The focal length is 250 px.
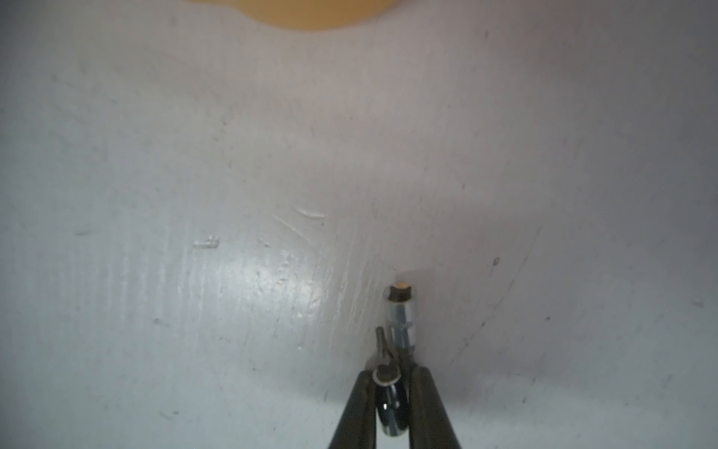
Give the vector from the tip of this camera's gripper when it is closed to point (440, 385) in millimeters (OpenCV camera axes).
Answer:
(24, 6, 5)

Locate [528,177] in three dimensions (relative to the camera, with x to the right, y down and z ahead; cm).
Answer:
(5.2, -1.7, 8.2)

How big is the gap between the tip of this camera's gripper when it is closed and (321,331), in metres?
0.03

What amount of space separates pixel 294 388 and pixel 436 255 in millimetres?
74

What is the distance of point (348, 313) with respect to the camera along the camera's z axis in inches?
3.62

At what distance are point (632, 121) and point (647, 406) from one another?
0.11 m

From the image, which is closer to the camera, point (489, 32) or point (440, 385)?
point (489, 32)

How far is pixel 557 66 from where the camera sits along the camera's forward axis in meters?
0.07

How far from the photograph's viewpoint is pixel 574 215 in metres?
0.09

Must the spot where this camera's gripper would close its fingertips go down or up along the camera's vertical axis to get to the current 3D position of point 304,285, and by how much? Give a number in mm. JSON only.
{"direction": "up", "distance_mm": 33}

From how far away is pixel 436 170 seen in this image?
0.08 metres

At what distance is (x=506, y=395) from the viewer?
10.1cm

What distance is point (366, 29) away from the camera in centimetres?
7.0

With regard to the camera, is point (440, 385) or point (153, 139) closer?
point (153, 139)

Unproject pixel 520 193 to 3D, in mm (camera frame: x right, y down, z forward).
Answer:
(51, -12, 83)

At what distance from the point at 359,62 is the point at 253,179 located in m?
0.05

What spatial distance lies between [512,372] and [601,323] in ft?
0.12

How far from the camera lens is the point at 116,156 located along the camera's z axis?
0.08 metres

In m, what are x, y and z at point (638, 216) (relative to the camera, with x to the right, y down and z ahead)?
(0.092, -0.005, 0.085)

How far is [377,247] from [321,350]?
0.04 metres

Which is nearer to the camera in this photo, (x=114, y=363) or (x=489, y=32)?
(x=489, y=32)

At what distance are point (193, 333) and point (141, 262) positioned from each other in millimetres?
29

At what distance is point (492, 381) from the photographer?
100 mm

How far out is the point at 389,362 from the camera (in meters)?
0.09

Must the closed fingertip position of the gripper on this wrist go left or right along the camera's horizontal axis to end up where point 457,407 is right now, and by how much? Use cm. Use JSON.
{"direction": "right", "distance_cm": 3.1}
